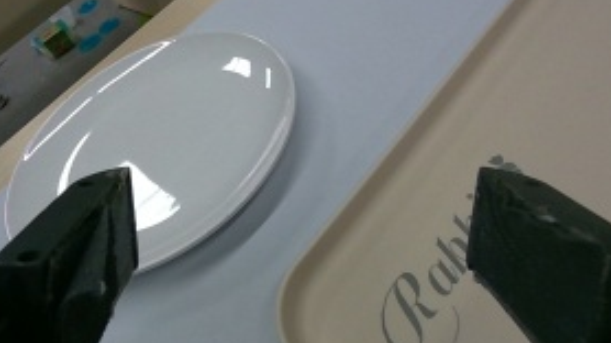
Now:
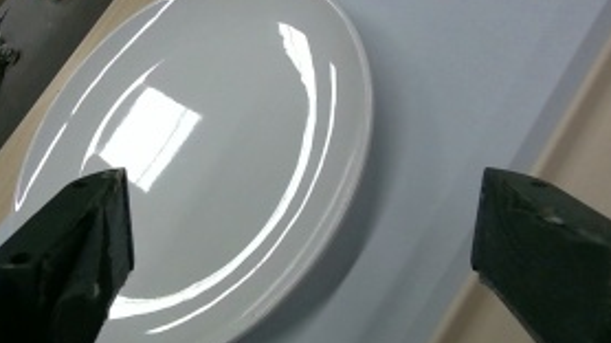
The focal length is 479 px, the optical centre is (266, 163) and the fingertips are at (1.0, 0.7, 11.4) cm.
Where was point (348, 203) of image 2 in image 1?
[266, 170]
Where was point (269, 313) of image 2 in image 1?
[194, 243]
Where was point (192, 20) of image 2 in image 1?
[178, 60]
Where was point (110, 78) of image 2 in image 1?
[102, 99]
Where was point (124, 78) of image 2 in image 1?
[114, 98]
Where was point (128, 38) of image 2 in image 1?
[125, 68]
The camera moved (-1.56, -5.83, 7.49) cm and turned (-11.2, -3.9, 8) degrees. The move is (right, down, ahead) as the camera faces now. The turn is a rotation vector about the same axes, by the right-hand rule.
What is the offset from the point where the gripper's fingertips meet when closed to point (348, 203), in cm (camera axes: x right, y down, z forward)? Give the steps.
In image 1: (266, 170)
Lens distortion: small
Corrected for the turn = (266, 170) rotated by (11.2, 3.9, -8) degrees = (293, 73)
Shift in y = 73 − 203 = -130 px
Pixels from centre = 73 − 163 = -90 px
Depth = (focal length × move down − pixels from centre × move ahead) ÷ shift = (479 × (-5.83) − (-90) × 7.49) ÷ (-130) = (-2792.57 − (-674.1)) ÷ (-130) = -2118.47 ÷ (-130) = 16.3 cm
Right of the camera = (x − centre x) × depth ÷ focal length = (348 − 266) × 16.3 ÷ 479 = 2.8 cm
Down from the camera = (y − centre y) × depth ÷ focal length = (203 − 163) × 16.3 ÷ 479 = 1.4 cm
From the fingertips = (right, down, depth) − fingertips = (2.8, 1.4, 16.3) − (1.0, 0.7, 11.4) = (1.8, 0.7, 4.9) cm
Between the fingers? no
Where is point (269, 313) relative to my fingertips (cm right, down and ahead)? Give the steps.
In image 1: (194, 243)
Lens distortion: small
Corrected for the turn = (194, 243) rotated by (11.2, 3.9, -8) degrees = (233, 155)
Shift in y = 155 − 313 = -158 px
Pixels from centre = 155 − 163 = -8 px
Depth = (focal length × move down − pixels from centre × move ahead) ÷ shift = (479 × (-5.83) − (-8) × 7.49) ÷ (-158) = (-2792.57 − (-59.92)) ÷ (-158) = -2732.65 ÷ (-158) = 17.3 cm
Right of the camera = (x − centre x) × depth ÷ focal length = (269 − 266) × 17.3 ÷ 479 = 0.1 cm
Down from the camera = (y − centre y) × depth ÷ focal length = (313 − 163) × 17.3 ÷ 479 = 5.4 cm
From the fingertips = (right, down, depth) − fingertips = (0.1, 5.4, 17.3) − (1.0, 0.7, 11.4) = (-0.9, 4.7, 5.9) cm
Between the fingers? no
